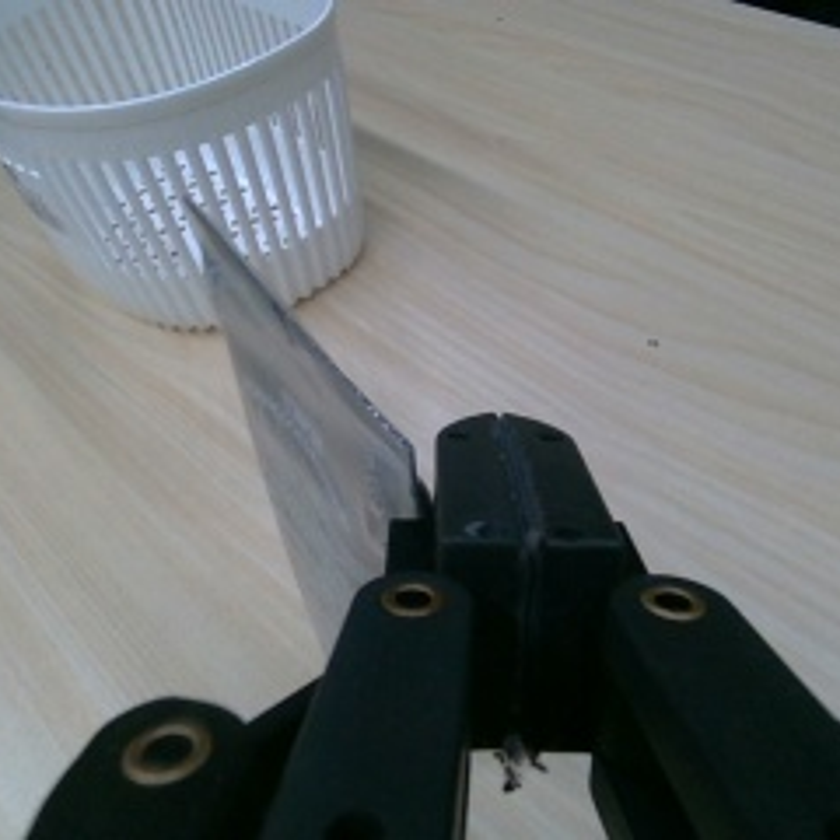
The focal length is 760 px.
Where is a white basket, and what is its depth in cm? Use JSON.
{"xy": [183, 106], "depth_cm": 22.8}
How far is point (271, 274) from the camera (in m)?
0.290
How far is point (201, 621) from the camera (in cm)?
23.1
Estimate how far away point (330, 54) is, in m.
0.252
